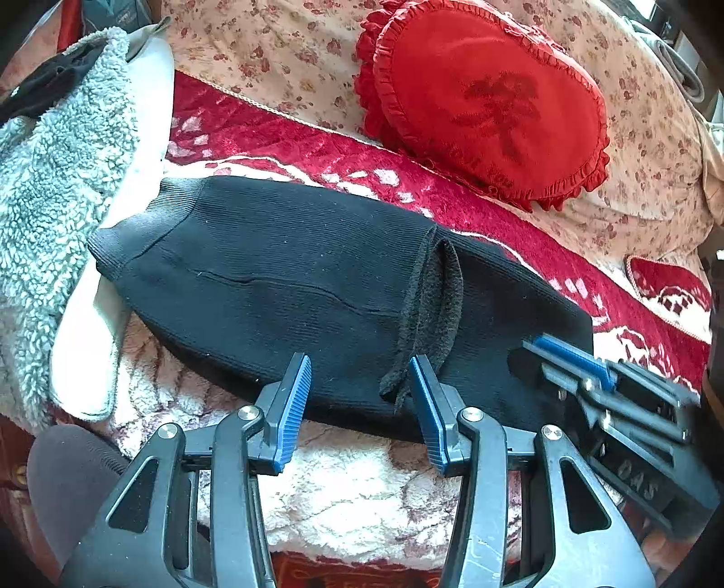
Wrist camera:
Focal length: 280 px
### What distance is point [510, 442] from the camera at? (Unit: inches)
2.6in.

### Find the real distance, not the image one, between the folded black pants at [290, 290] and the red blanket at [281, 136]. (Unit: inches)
9.4in.

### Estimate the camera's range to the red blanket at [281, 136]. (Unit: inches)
11.4in.

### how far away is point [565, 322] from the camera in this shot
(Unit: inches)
6.8in.

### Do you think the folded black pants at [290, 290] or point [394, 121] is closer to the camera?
The folded black pants at [290, 290].

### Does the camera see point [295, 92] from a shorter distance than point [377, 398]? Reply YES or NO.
NO.

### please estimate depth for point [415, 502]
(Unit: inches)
5.6in.

